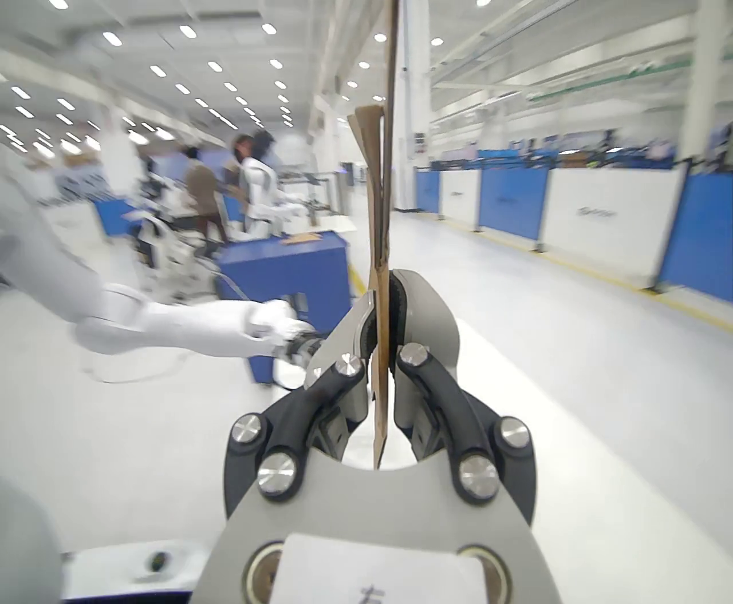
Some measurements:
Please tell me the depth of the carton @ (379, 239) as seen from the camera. Somewhere near 9.9 cm.
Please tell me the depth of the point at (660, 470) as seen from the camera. Somewhere near 108.1 cm.
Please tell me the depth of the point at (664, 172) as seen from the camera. Somewhere near 225.0 cm.
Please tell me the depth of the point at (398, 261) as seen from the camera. Somewhere near 386.4 cm.
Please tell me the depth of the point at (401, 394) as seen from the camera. Somewhere near 9.0 cm.
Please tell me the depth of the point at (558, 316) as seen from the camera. Somewhere near 230.8 cm.
